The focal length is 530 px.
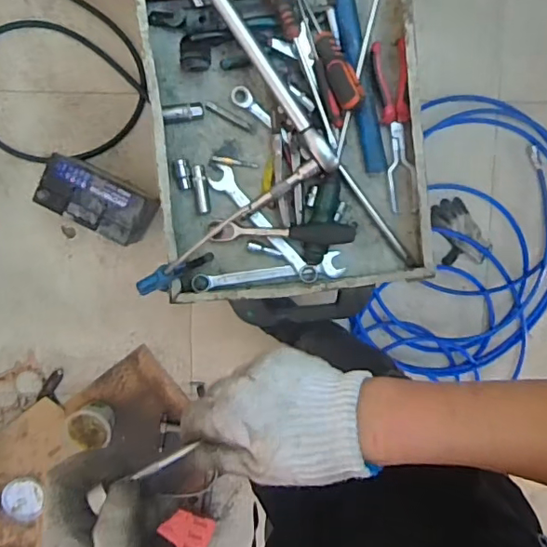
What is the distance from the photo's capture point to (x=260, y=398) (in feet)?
1.117

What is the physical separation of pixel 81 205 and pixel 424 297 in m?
0.907

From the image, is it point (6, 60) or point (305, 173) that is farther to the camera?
point (6, 60)

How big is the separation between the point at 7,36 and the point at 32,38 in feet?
0.203

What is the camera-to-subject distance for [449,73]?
4.487 feet

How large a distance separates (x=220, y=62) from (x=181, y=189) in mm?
173

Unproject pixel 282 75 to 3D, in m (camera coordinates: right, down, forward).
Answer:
(0.011, -0.252, 0.679)

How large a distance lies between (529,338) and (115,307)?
1.131 meters

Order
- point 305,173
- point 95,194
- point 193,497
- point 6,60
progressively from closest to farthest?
point 305,173 < point 95,194 < point 6,60 < point 193,497

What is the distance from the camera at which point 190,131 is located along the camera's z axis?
2.323 feet

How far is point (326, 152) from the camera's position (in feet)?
2.186

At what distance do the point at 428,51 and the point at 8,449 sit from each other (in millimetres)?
1520

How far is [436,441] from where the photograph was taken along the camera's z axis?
0.336 metres

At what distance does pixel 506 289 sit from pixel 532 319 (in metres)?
0.117

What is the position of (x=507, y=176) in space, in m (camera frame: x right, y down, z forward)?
(0.617, -0.256, 1.405)

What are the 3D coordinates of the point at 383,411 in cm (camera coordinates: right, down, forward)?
(7.0, 8.8, 33.9)

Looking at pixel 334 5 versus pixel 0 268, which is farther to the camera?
pixel 0 268

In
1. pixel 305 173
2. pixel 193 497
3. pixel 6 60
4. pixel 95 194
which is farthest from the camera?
pixel 193 497

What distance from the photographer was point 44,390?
141.2cm

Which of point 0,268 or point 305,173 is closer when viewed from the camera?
point 305,173

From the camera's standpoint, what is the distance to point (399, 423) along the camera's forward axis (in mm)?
337

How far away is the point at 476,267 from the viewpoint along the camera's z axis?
1432 mm

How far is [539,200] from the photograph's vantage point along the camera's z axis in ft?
4.657
